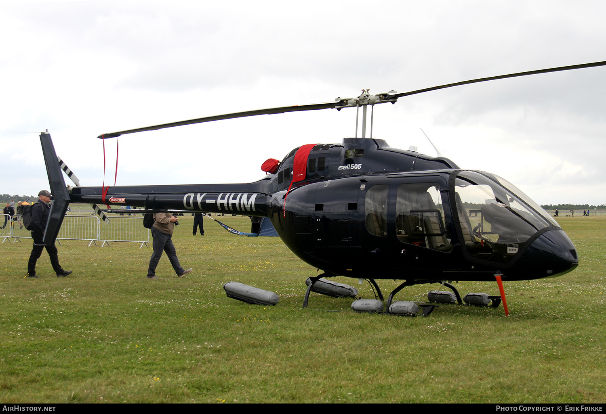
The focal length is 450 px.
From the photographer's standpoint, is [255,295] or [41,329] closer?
[41,329]

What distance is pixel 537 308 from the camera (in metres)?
8.64

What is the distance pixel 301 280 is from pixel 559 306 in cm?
624

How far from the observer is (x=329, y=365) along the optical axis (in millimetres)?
5453

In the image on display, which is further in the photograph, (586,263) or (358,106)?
(586,263)

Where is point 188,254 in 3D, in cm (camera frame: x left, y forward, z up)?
(490, 1900, -202)

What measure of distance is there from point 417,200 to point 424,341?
2646mm

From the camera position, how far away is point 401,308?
8.03m

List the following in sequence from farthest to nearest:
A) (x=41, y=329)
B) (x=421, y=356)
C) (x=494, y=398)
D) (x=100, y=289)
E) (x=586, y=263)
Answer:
(x=586, y=263), (x=100, y=289), (x=41, y=329), (x=421, y=356), (x=494, y=398)

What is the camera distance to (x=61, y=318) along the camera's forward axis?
25.1 feet

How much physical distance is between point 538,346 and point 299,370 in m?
3.39

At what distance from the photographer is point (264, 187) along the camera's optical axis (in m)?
10.7

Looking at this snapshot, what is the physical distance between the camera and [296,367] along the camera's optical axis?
5.38 metres

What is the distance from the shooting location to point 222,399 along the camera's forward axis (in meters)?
4.45

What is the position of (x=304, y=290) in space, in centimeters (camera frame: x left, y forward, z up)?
(-2, 1095, -206)

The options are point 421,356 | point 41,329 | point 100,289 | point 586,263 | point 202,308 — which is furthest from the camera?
point 586,263

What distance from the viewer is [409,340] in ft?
21.4

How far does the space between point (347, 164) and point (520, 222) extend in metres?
3.45

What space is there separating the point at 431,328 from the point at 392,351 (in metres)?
1.42

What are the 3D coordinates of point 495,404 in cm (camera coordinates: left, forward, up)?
(-187, 434, -192)

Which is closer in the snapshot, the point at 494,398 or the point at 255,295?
the point at 494,398

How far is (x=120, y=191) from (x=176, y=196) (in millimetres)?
1939

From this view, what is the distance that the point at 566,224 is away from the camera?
182 feet
